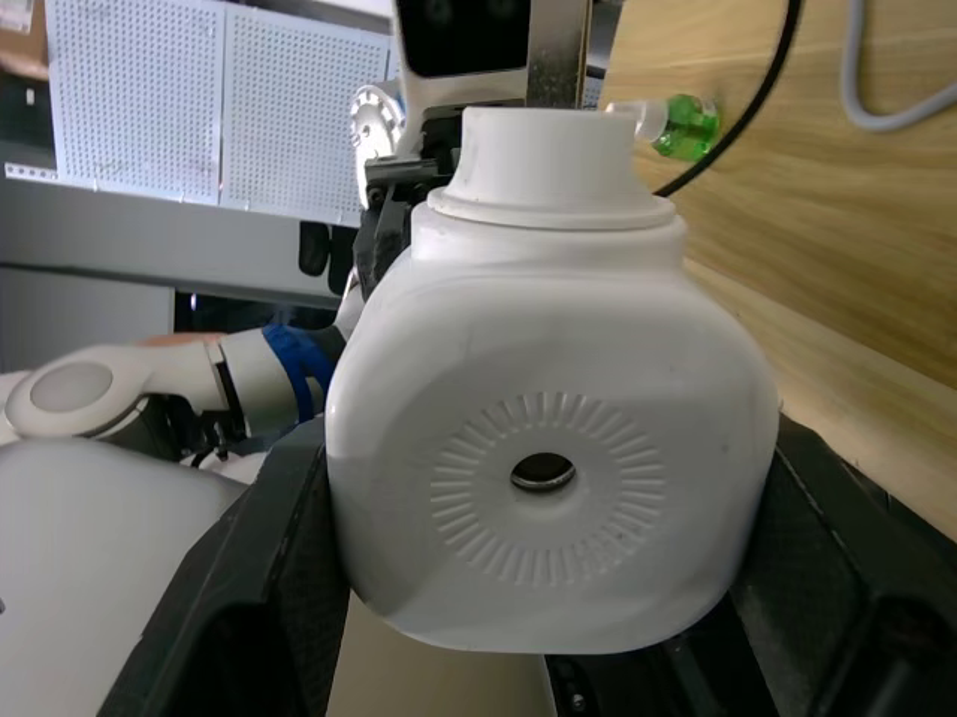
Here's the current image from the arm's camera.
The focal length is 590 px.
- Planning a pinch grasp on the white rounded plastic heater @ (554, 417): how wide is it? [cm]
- 5.3cm
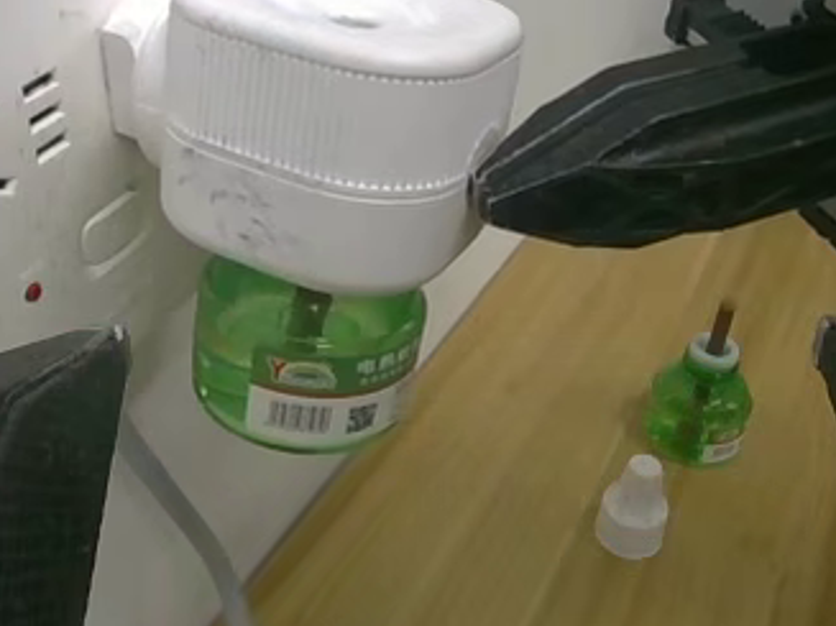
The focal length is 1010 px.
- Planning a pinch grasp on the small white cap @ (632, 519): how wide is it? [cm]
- 2.4cm
